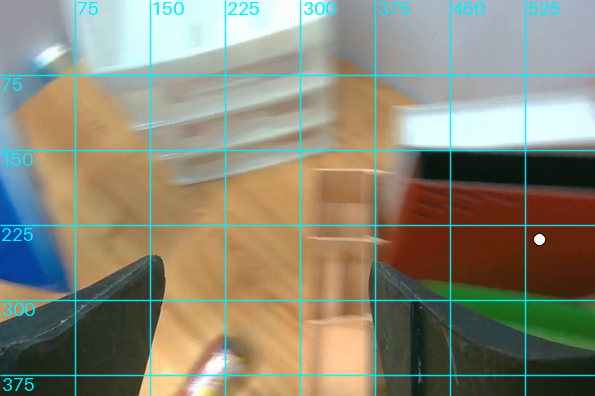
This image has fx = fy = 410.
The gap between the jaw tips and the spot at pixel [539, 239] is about 0.168 m.
